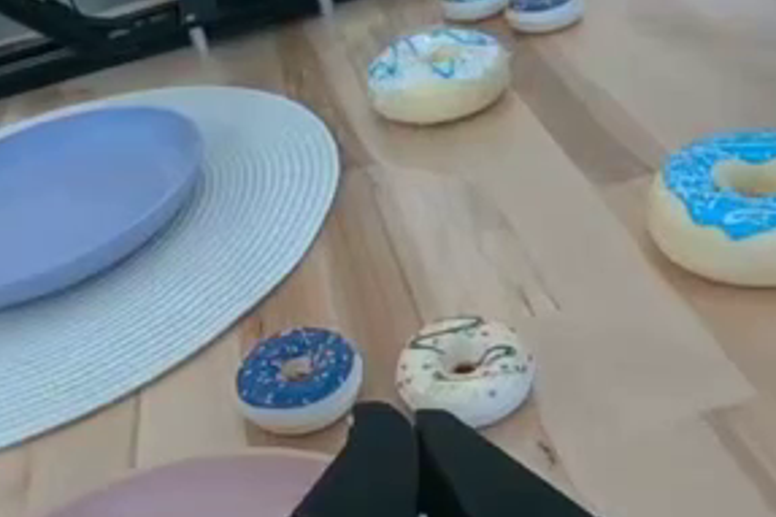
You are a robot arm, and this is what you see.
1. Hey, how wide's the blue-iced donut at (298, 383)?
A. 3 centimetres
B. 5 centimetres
B
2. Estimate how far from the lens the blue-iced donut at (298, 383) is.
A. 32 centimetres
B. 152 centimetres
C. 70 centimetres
A
